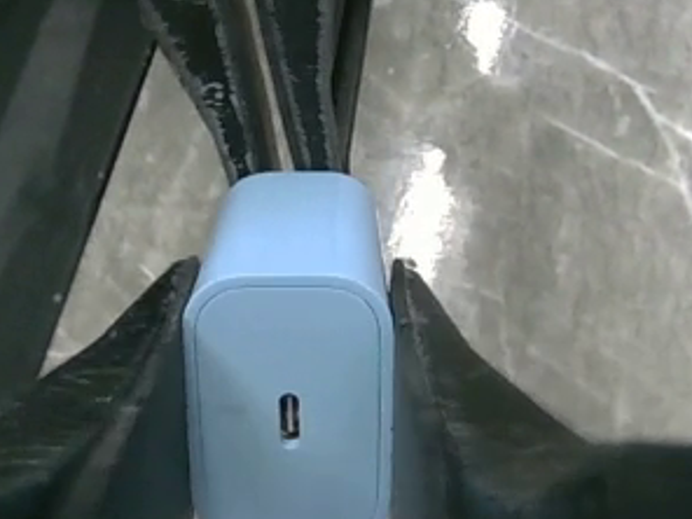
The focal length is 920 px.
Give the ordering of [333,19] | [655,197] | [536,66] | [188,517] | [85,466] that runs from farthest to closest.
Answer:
[536,66]
[655,197]
[333,19]
[188,517]
[85,466]

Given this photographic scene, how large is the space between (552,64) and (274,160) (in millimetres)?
247

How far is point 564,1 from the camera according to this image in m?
0.377

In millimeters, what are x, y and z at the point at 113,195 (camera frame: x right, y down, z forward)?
(-107, -30, 421)

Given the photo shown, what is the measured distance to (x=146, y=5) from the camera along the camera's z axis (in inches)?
5.67

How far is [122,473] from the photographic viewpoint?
0.232 ft

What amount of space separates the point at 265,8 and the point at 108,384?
7.3cm

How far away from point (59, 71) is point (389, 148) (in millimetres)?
173

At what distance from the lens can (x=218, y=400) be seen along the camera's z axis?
121mm

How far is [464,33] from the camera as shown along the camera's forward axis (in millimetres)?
387

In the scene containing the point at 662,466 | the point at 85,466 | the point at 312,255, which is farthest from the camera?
the point at 312,255

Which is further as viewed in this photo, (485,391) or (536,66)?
(536,66)

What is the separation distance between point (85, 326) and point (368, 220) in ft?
0.978

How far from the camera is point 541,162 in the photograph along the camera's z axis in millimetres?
367

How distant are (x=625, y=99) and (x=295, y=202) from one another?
10.11 inches

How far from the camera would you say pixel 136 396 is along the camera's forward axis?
0.093m

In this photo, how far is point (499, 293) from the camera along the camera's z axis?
0.362 metres

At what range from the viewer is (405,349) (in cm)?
10.6

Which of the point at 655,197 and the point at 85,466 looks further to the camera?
the point at 655,197

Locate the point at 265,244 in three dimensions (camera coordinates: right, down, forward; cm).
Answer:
(-1.1, -0.2, 12.7)

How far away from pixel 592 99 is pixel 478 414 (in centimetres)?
30.2

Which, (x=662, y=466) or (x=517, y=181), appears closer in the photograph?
(x=662, y=466)

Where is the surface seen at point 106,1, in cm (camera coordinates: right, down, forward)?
(-11.8, -12.7, 44.0)
